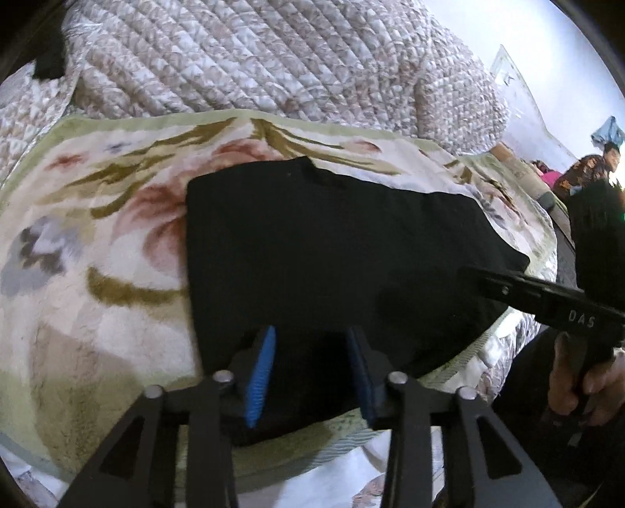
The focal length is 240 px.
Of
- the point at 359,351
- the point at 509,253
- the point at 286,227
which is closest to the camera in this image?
the point at 359,351

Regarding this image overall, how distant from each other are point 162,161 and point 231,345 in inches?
8.91

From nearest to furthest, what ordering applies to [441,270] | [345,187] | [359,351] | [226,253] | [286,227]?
[359,351], [226,253], [286,227], [441,270], [345,187]

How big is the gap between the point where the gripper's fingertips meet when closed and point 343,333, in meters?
0.02

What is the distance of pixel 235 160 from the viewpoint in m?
0.23

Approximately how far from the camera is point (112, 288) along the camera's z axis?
0.377 feet

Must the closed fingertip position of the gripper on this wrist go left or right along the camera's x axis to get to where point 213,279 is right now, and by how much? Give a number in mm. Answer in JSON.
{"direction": "left", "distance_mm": 56}

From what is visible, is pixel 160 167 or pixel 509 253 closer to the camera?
pixel 160 167

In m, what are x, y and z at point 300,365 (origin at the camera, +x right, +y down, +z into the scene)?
(-0.004, 0.051, 0.119)

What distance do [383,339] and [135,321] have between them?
0.492 feet

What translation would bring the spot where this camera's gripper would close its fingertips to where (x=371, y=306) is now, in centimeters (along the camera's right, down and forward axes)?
(4.1, -0.9, 2.3)

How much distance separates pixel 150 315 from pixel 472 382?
25.4 centimetres

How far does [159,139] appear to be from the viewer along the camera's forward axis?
0.804ft

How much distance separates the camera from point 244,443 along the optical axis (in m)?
0.09

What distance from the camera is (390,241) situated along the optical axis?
203mm

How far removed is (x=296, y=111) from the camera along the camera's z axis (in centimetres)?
43.8

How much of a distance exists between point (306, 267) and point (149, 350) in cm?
10.9

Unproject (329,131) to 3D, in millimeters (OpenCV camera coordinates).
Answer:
(41, -272, 422)

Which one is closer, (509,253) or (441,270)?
(441,270)

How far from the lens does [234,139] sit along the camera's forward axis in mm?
268

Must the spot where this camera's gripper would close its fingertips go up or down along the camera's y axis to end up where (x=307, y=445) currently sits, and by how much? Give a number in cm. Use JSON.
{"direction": "down", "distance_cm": 5.4}

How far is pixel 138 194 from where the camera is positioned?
7.09 inches

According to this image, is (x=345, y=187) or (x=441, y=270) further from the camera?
(x=345, y=187)

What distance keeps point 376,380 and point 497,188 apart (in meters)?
0.86

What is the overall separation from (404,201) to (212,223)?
0.22 m

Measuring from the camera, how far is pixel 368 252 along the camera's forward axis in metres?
0.18

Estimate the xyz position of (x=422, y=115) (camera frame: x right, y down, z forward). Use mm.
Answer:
(333, -444, 538)
